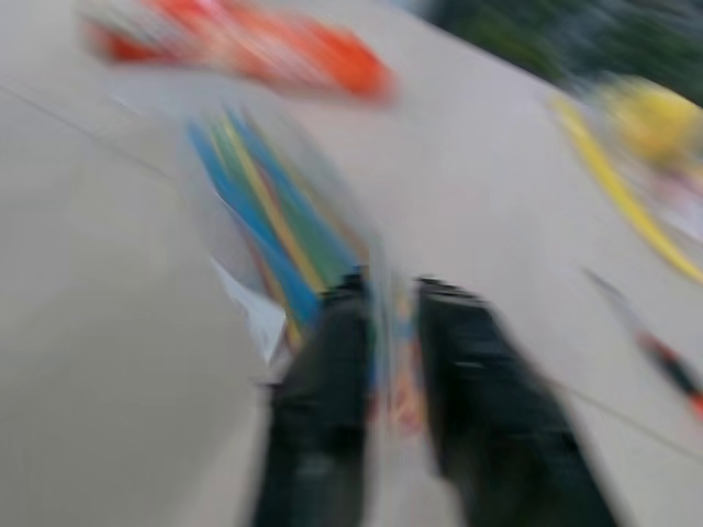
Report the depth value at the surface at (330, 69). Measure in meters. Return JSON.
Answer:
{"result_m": 0.313}
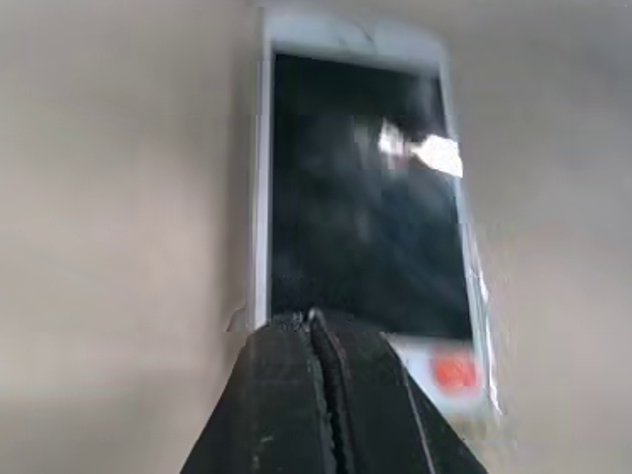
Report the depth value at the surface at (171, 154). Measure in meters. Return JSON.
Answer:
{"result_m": 0.174}
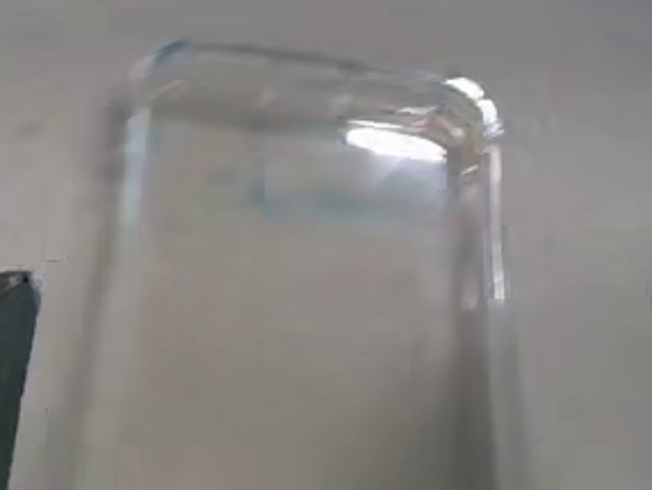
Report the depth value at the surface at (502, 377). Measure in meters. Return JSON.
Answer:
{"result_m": 0.128}
